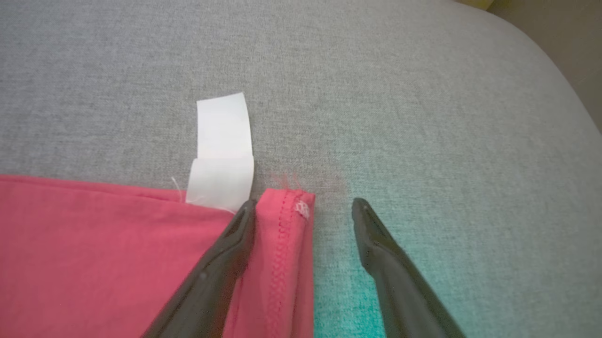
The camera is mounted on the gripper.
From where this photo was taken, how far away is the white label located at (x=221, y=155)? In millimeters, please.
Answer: 109 millimeters
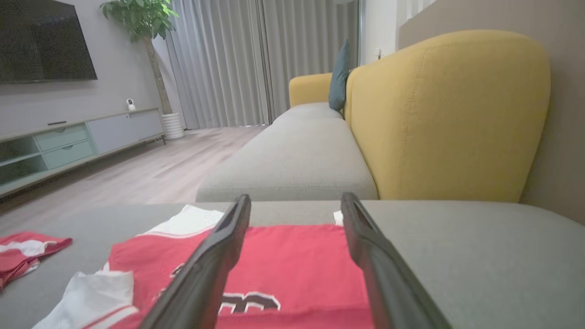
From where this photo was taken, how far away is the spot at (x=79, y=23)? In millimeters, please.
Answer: 2179 millimeters
